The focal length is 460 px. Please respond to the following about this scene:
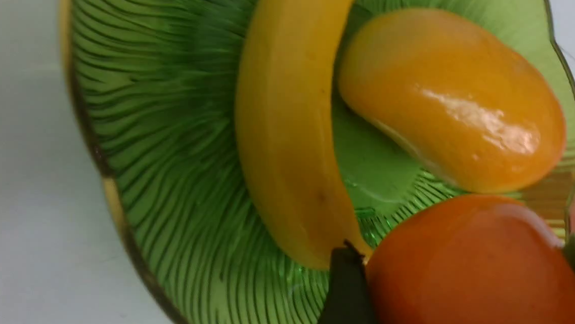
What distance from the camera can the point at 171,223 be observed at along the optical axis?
0.16 metres

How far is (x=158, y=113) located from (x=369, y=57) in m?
0.09

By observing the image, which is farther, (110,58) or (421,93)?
(421,93)

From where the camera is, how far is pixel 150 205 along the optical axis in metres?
0.16

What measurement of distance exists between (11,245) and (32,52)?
2.75 inches

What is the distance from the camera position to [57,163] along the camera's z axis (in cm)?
16.7

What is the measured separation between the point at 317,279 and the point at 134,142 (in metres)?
0.09

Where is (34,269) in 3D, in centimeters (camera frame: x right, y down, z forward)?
(-8.7, 3.7, 15.8)

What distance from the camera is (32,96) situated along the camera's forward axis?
0.17 m

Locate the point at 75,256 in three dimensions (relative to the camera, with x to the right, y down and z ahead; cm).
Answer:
(-7.6, 3.4, 16.5)

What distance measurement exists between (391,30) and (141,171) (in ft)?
0.37

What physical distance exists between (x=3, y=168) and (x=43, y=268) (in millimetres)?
37

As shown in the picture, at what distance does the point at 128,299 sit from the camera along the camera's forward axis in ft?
0.56

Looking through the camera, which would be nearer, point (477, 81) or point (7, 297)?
point (7, 297)

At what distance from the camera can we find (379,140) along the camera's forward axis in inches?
8.81

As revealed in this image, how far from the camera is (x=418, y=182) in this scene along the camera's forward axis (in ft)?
0.77

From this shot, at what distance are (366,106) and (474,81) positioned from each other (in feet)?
0.14

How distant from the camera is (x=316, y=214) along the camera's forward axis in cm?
16.9

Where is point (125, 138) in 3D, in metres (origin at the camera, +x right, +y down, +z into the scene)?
(-0.055, -0.008, 0.156)

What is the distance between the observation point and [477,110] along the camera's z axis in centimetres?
17.9

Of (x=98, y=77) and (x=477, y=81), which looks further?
(x=477, y=81)
